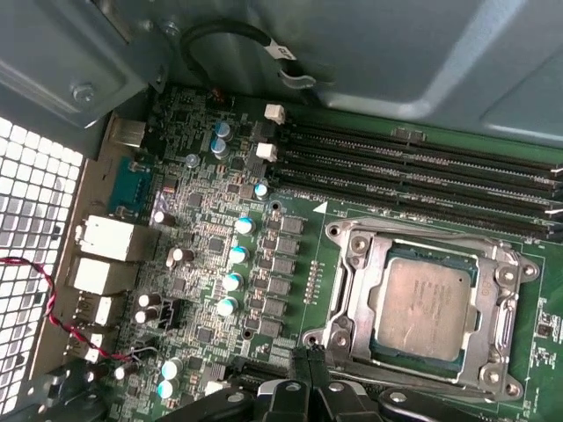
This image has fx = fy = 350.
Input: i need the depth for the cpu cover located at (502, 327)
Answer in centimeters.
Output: 15.8
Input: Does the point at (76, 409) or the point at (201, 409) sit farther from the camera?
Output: point at (76, 409)
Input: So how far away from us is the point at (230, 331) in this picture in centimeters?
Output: 17.6
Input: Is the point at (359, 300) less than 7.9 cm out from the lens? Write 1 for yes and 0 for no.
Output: 0
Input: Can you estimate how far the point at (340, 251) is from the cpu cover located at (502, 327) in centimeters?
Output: 8.1
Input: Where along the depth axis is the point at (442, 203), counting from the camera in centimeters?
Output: 17.3
